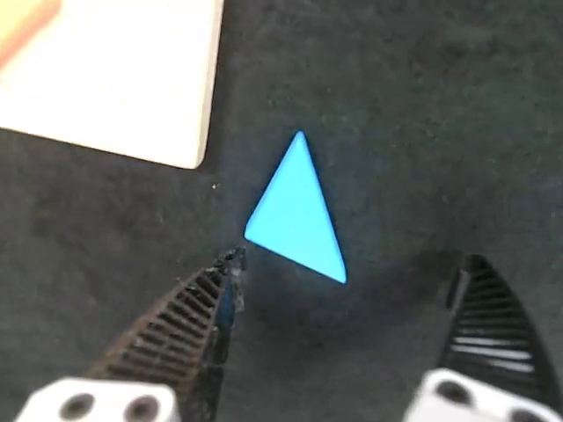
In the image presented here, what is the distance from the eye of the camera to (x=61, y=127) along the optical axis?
11.6 cm

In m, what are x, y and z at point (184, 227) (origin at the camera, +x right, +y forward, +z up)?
(-0.030, 0.131, -0.007)

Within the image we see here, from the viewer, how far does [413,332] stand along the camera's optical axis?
146 millimetres

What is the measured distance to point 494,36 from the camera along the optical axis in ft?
0.325

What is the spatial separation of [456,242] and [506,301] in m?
0.032

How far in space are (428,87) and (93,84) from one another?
9.0 centimetres

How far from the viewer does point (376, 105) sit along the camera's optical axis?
0.109m

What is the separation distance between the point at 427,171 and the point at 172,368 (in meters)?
0.085

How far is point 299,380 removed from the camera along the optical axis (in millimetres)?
163

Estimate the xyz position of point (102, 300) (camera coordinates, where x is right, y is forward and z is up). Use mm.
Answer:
(-64, 148, -35)

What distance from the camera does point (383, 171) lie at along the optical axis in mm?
118

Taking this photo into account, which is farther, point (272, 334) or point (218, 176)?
point (272, 334)

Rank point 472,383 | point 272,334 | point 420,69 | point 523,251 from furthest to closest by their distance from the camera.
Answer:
point 272,334 → point 523,251 → point 420,69 → point 472,383

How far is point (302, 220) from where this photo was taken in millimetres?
125

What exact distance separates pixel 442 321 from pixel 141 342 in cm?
10.5

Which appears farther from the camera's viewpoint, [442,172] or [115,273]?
[115,273]

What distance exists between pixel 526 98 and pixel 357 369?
0.112 metres

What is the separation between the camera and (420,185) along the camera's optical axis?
11.9cm

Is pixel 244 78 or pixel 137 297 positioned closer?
pixel 244 78

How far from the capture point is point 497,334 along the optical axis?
0.290ft

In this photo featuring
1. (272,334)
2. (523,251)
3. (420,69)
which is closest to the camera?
(420,69)

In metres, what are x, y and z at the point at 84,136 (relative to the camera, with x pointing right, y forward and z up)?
(-0.056, 0.117, 0.020)

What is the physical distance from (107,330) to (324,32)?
13.2 cm
